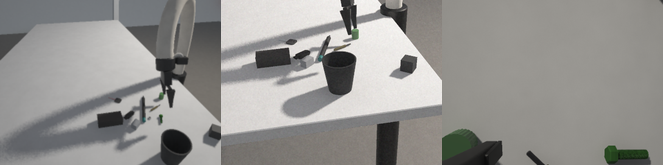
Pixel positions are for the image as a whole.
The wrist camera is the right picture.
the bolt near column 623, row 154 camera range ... 0.180 metres
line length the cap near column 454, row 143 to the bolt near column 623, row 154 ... 0.121 metres
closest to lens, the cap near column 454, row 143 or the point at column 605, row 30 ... the cap near column 454, row 143
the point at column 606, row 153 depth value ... 0.183 metres
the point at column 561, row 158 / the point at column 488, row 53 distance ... 0.098 metres
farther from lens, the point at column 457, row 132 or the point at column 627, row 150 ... the point at column 627, row 150
